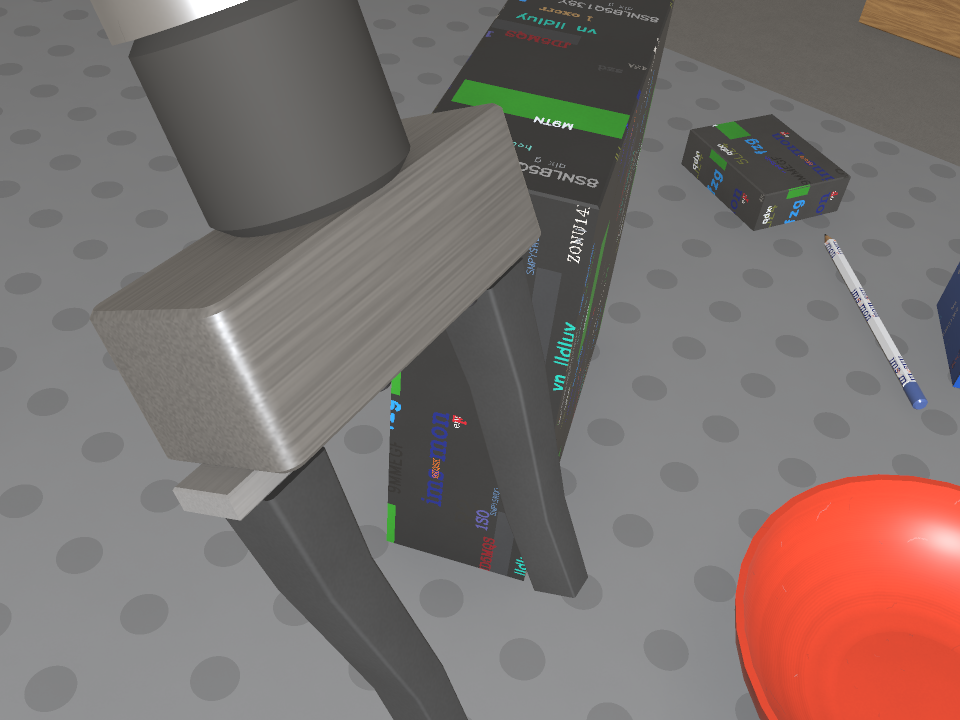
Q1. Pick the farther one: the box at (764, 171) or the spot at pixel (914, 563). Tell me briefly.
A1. The box at (764, 171) is the farther one.

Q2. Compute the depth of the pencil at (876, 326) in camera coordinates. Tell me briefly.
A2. Its depth is about 54 centimeters.

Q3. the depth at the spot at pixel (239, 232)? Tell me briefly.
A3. Roughly 19 centimeters.

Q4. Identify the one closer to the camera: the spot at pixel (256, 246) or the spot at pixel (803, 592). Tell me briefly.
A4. The spot at pixel (256, 246), by the look of it.

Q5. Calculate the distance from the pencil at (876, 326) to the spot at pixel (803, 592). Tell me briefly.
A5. I'd say 20 centimeters.

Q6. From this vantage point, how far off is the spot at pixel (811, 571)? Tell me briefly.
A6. 41 centimeters, roughly.

